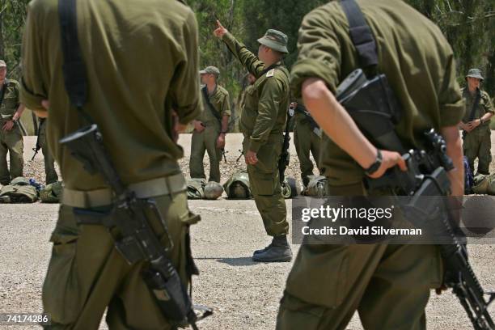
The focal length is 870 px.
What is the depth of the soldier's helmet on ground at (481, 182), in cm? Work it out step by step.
Edge pixels: (480, 174), (480, 194)
Physical size: about 28.6 cm
Apparent size = 194 - 174 = 20 px
Distance from the camera = focal length * physical size / apparent size = 870 * 28.6 / 20 = 1244.1 cm
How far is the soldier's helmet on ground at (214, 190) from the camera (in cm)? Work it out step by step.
Edge pixels: (203, 190), (223, 190)
Physical size: about 28.9 cm
Apparent size = 223 - 203 = 20 px
Distance from the camera = focal length * physical size / apparent size = 870 * 28.9 / 20 = 1257.2 cm
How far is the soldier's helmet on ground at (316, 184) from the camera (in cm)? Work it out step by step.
Edge pixels: (304, 188), (327, 188)
Physical size: about 31.4 cm
Apparent size = 327 - 304 = 23 px
Distance from the camera = focal length * physical size / apparent size = 870 * 31.4 / 23 = 1187.7 cm
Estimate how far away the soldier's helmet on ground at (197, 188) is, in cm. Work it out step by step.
Edge pixels: (196, 178), (196, 199)
Physical size: about 29.8 cm
Apparent size = 199 - 178 = 21 px
Distance from the camera = focal length * physical size / apparent size = 870 * 29.8 / 21 = 1234.6 cm
